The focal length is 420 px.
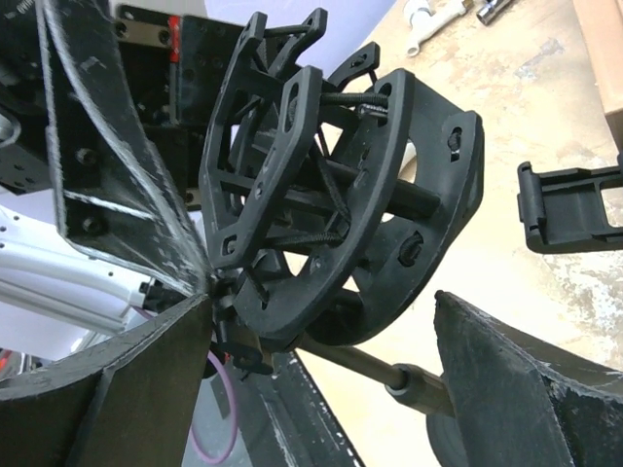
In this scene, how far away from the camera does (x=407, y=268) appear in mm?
114

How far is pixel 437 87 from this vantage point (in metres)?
0.56

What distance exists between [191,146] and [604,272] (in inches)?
12.65

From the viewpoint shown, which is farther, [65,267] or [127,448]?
[65,267]

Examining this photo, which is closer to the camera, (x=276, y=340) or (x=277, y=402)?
(x=276, y=340)

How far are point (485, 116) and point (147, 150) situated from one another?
1.401 feet

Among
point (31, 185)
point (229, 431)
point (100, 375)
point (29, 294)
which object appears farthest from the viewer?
point (29, 294)

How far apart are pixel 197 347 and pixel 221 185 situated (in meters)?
0.05

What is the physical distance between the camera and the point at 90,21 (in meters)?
0.16

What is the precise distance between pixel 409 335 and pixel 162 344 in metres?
0.35

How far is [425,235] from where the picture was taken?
0.367ft

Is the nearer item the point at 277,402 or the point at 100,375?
the point at 100,375

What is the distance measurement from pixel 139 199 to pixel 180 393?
0.08 meters

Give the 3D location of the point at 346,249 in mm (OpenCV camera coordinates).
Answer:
(8, 4, 101)

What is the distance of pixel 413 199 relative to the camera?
0.11 m

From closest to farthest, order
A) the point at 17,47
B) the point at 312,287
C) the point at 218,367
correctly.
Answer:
the point at 312,287, the point at 17,47, the point at 218,367

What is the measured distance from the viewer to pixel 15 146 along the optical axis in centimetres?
25.8

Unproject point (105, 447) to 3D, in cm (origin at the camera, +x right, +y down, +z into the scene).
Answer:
(-3.9, 4.1, 8.0)

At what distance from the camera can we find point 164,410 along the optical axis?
0.10 meters

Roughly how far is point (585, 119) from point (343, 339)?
396 millimetres

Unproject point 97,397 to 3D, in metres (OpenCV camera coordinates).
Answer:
(-0.040, 0.031, 0.079)

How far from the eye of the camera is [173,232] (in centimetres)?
15.3

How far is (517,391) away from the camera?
85 millimetres
